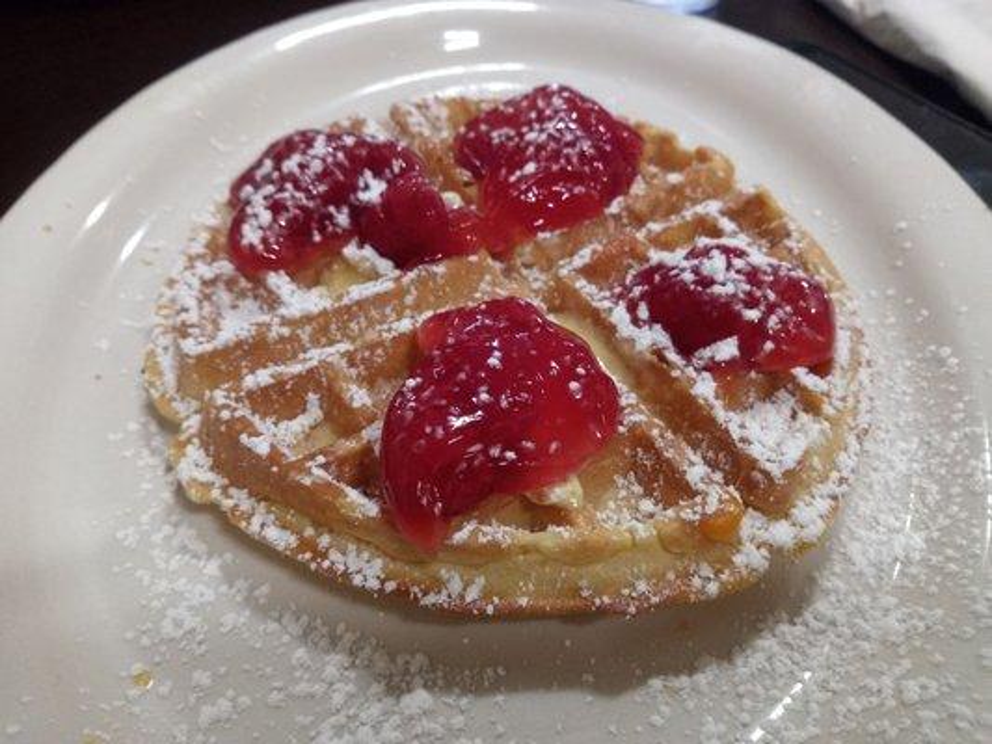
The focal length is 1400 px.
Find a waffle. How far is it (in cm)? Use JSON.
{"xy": [563, 540], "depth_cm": 31.8}
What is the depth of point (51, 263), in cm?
39.7
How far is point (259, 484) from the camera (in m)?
0.338
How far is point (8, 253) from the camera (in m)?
0.394
